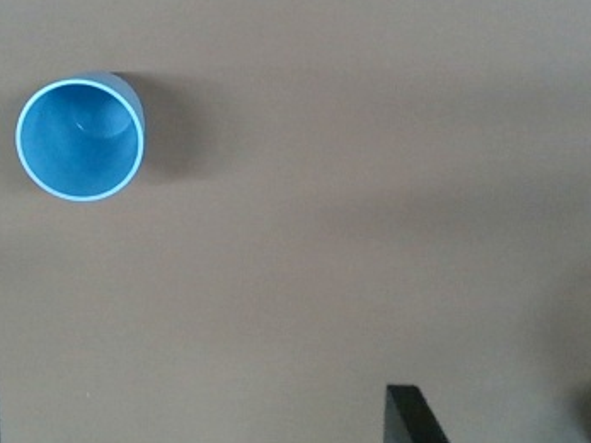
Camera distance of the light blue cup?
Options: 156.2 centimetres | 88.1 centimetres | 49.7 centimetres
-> 49.7 centimetres
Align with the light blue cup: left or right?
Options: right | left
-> left
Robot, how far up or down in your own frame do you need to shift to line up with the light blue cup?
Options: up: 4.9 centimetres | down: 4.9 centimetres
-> up: 4.9 centimetres
